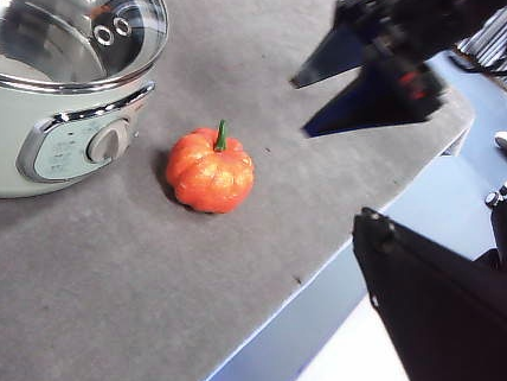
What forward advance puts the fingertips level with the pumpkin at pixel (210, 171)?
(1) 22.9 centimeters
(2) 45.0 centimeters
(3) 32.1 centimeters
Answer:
(3) 32.1 centimeters
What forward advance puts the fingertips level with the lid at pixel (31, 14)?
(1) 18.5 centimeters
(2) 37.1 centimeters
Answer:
(2) 37.1 centimeters
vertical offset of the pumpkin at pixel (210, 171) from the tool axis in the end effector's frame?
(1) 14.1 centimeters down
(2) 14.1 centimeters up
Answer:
(1) 14.1 centimeters down
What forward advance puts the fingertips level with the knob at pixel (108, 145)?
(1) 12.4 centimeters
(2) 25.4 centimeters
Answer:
(2) 25.4 centimeters
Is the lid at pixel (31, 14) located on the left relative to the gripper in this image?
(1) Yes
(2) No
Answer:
(1) Yes
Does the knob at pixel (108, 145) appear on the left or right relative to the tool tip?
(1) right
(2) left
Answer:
(2) left
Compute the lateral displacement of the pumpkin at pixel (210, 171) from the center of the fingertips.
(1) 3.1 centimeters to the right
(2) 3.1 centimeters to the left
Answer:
(1) 3.1 centimeters to the right
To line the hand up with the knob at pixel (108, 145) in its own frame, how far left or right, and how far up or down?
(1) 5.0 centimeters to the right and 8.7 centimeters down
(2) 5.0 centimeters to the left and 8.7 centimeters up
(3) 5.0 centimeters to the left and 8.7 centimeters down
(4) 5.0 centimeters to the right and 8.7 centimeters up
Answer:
(3) 5.0 centimeters to the left and 8.7 centimeters down
